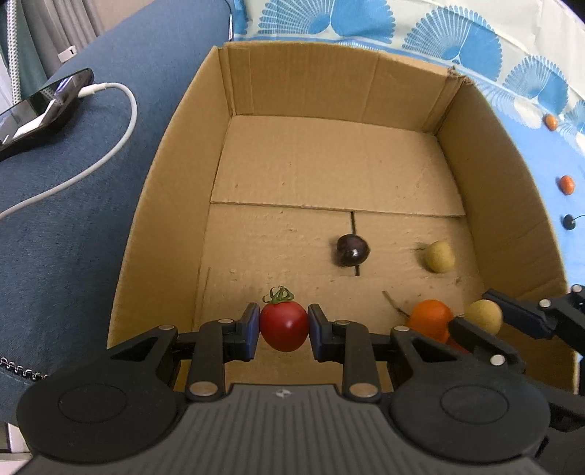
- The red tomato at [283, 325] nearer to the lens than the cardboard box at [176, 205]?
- yes
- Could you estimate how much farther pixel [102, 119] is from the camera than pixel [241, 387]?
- 92 mm
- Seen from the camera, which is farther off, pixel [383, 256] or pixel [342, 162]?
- pixel [342, 162]
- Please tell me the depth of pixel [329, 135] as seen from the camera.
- 291 mm
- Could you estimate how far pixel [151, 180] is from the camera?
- 140 mm
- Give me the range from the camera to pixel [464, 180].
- 247 mm
